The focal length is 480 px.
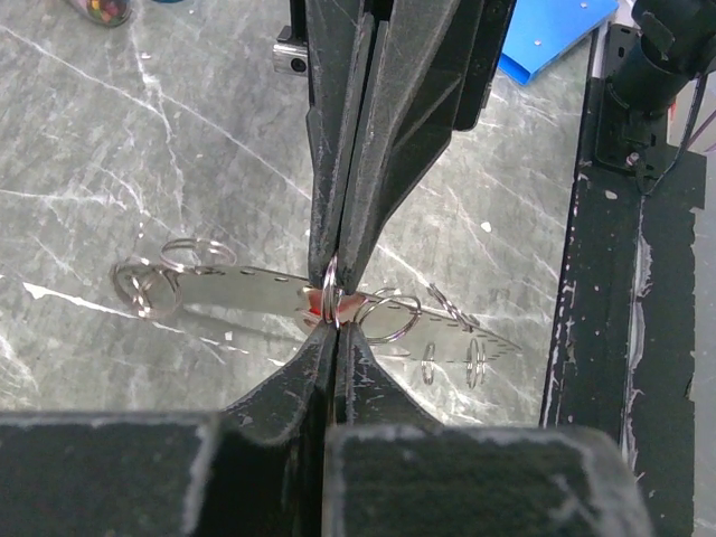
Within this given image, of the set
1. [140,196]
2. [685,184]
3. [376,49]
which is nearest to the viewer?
[376,49]

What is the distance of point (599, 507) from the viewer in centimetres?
3.0

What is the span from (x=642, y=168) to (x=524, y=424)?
0.277 meters

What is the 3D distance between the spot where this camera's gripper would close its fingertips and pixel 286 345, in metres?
0.248

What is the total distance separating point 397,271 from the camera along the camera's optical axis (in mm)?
418

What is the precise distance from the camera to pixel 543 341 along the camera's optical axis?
1.314 feet

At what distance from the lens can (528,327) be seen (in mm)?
404

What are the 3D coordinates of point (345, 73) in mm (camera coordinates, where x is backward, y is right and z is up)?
(-119, -3, 48)

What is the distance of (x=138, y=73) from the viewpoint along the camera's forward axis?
19.25 inches

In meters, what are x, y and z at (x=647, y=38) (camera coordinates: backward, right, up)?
(-0.440, 0.267, 0.212)

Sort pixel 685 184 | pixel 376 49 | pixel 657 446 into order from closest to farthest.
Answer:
pixel 376 49 → pixel 657 446 → pixel 685 184

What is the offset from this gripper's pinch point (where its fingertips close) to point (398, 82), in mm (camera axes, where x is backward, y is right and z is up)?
(32, 15, 64)

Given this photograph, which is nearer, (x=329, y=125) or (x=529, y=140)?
(x=329, y=125)

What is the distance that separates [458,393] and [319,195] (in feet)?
0.971

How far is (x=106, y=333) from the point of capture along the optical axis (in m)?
0.384

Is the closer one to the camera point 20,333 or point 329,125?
point 329,125

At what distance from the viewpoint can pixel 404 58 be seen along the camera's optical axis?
0.381 ft

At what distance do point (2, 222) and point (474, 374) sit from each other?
42.2 centimetres

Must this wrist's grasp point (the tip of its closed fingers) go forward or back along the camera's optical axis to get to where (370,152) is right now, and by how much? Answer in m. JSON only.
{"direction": "back", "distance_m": 0.030}

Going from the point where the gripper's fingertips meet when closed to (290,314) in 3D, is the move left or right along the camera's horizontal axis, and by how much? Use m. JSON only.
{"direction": "left", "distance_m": 0.050}

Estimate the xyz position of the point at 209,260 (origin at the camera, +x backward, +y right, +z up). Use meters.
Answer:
(-0.414, -0.126, 0.007)

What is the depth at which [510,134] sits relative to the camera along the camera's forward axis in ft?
1.583

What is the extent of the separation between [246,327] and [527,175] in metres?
0.298

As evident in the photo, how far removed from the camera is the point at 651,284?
420 mm

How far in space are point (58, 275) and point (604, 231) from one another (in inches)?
18.91

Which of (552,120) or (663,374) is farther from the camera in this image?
(552,120)

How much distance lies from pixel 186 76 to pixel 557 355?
0.442 m
